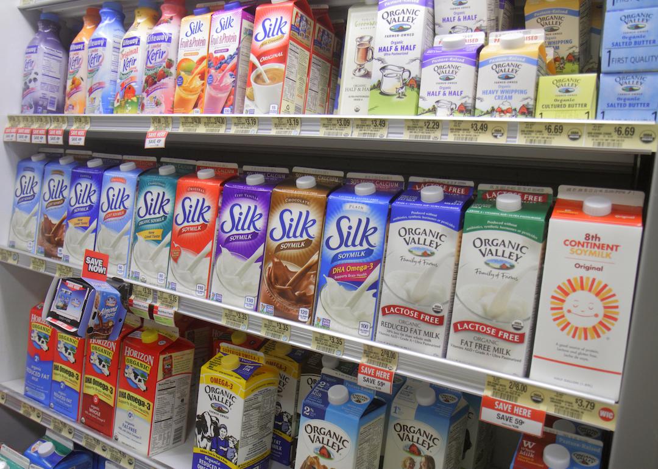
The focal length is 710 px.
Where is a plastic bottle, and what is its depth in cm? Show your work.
Pixel: (80, 64)
Opposite edges: (72, 113), (90, 8)
Size in pixels = √((90 − 72)² + (113 − 8)²) = 107 px
Actual size ≈ 22.5 cm
Depth = focal length × actual size / size in pixels = 710 × 22.5 / 107 = 149.3 cm
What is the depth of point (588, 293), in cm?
93.0
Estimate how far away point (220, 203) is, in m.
1.247
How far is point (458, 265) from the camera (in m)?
1.034
